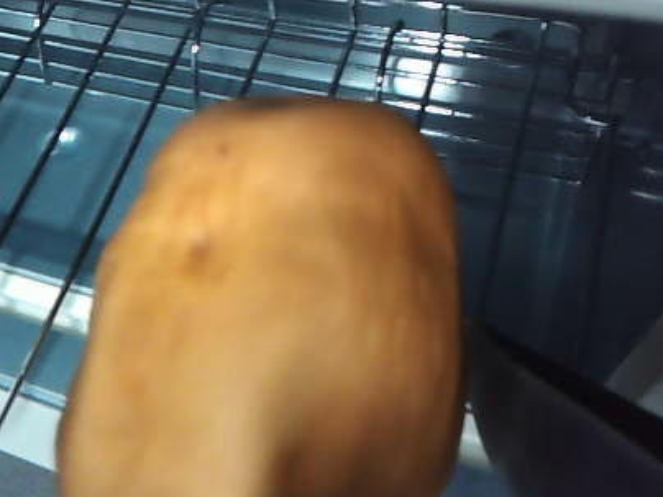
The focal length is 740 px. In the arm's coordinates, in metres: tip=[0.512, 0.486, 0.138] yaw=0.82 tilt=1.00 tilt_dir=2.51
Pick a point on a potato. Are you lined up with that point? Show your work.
Potato: at (276, 328)
Where the gripper would land if lowered straight down: (222, 337)
Gap right in the image ≈ 0.014 m
Gap up in the image ≈ -0.017 m
Image right, in the arm's axes = (cos(yaw), sin(yaw)) = (cos(0.82), sin(0.82)) = (0.682, 0.731)
Image up, in the arm's axes = (-sin(yaw), cos(yaw)) = (-0.731, 0.682)
Move = gap right × image right + gap up × image up = 0.014 × (0.682, 0.731) + (-0.017) × (-0.731, 0.682) = (0.022, -0.001) m
Target = tip + move = (0.512, 0.486) + (0.022, -0.001) = (0.534, 0.485) m
Distance to move = √(0.022² + (-0.001)²) = 0.022 m
Lined up (within 0.02 m)? 0.022 ≥ 0.02, so no
